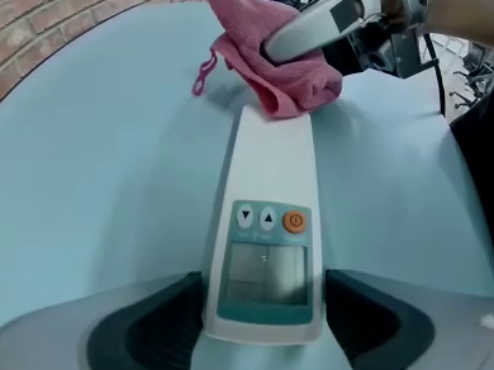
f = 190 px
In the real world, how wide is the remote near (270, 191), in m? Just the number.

0.058

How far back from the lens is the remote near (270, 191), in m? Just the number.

0.107

